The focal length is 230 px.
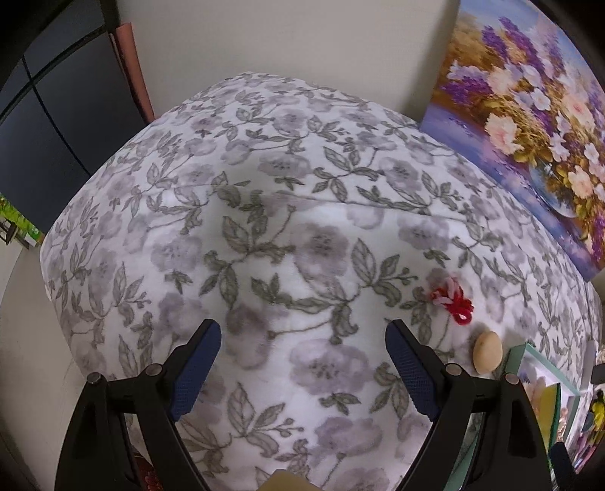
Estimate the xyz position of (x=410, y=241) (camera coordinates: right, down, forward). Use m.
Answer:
(0.131, -0.021, 0.256)

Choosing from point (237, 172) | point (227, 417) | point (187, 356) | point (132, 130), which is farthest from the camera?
point (132, 130)

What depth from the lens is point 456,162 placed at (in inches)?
12.80

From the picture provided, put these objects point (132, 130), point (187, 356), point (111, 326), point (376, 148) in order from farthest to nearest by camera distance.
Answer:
point (132, 130) → point (376, 148) → point (111, 326) → point (187, 356)

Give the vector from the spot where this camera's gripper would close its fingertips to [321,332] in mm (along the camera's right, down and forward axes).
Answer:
(19, 35, 83)

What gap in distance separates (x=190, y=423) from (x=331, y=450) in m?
0.141

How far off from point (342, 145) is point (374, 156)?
0.175 ft

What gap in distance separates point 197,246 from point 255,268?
0.078 m

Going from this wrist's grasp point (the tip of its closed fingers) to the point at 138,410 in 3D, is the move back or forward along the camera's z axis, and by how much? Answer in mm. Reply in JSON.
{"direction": "back", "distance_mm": 83}

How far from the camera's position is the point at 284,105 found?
38.1 centimetres

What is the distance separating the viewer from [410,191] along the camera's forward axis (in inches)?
11.38

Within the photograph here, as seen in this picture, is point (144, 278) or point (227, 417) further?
point (144, 278)

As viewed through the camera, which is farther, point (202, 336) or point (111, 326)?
point (111, 326)

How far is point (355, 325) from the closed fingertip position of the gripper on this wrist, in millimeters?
105

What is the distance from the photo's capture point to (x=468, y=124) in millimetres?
286

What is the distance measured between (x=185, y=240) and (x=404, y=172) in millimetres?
316

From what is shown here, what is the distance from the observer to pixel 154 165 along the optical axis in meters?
0.313

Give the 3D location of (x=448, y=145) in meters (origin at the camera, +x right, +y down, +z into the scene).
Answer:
(0.285, -0.221, 0.343)

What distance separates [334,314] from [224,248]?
13.8cm

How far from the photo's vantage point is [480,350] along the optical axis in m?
0.183

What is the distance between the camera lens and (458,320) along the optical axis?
0.206 meters

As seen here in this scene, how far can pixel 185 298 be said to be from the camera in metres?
0.223

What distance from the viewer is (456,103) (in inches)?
10.80

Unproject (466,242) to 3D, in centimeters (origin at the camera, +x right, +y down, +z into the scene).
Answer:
(22.3, -2.3, 25.6)

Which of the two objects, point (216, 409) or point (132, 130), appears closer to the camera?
point (216, 409)

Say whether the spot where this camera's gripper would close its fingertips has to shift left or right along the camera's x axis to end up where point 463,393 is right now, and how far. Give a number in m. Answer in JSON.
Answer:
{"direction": "right", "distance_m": 0.056}

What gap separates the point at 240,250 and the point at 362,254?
0.438ft
